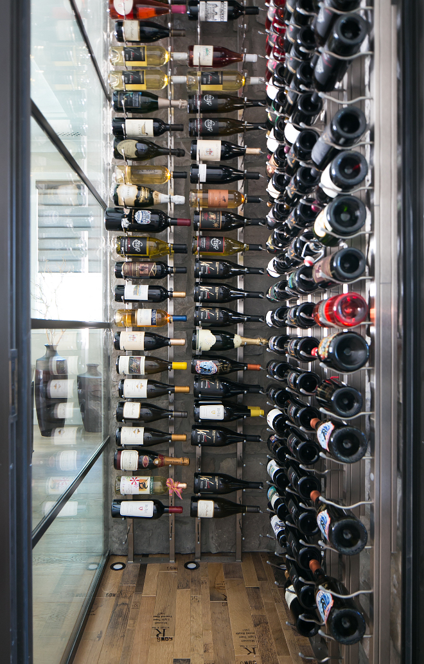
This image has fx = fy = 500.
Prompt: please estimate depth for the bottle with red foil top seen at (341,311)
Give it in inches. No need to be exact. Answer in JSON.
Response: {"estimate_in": 38}

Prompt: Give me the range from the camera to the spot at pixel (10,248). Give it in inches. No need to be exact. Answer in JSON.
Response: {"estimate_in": 35}

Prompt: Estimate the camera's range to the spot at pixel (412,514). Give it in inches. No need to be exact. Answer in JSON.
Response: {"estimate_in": 37}

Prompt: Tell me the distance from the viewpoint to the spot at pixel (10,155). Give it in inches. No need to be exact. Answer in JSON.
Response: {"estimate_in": 35}

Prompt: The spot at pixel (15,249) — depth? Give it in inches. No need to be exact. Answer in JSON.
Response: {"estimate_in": 36}

